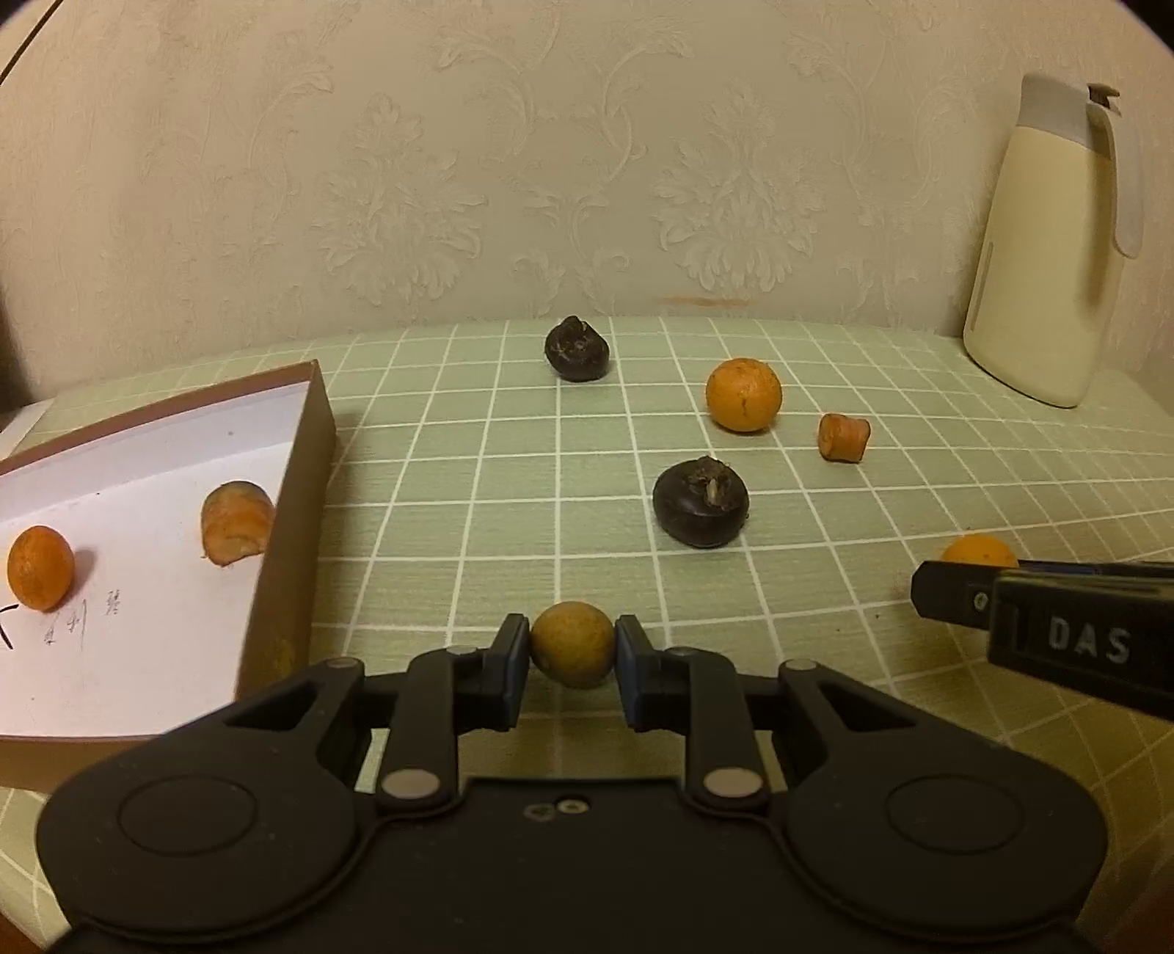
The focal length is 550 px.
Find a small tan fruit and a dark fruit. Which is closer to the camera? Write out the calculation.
Small tan fruit: pixel (572, 637), depth ≈ 14.0 cm
Dark fruit: pixel (698, 498), depth ≈ 20.5 cm
Depths: 14.0 < 20.5
Closer to the camera: small tan fruit
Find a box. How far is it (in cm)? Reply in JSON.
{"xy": [156, 637], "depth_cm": 17.2}
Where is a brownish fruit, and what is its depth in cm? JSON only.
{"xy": [238, 511], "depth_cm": 19.3}
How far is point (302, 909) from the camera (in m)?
0.04
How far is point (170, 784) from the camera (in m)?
0.05
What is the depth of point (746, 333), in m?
0.38
